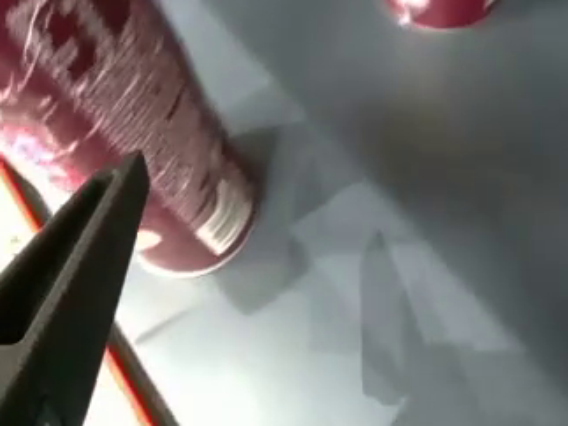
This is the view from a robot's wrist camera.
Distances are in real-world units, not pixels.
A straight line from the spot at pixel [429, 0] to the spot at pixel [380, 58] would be 3.9 cm long.
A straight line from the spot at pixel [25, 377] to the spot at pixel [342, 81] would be 24.9 cm long.
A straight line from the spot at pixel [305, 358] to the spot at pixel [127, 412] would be 8.1 cm long.
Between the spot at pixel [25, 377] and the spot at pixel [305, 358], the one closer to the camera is the spot at pixel [25, 377].
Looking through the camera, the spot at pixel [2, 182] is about 31.3 cm away.
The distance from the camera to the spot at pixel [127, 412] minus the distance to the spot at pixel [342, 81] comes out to -4.0 cm.
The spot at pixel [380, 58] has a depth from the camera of 29.9 cm.
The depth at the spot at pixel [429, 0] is 27.6 cm.
